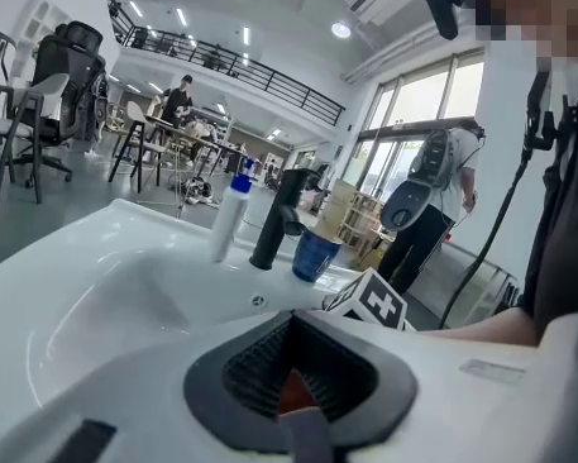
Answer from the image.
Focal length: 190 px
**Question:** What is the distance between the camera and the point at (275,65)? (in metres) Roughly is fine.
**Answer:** The point at (275,65) appears at a camera distance of 4.75 m.

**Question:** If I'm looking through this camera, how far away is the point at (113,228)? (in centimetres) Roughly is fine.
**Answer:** The z-distance from the camera to the point at (113,228) is 23 cm.

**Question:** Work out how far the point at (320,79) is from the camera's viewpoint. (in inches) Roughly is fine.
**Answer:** The depth of the point at (320,79) is 201 in.

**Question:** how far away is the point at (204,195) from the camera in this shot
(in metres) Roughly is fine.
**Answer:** The range from the camera to the point at (204,195) is 2.09 m.

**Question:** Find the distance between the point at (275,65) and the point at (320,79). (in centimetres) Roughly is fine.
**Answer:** Going straight from the point at (275,65) to the point at (320,79) covers 155 cm.

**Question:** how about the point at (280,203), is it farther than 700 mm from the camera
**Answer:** No.

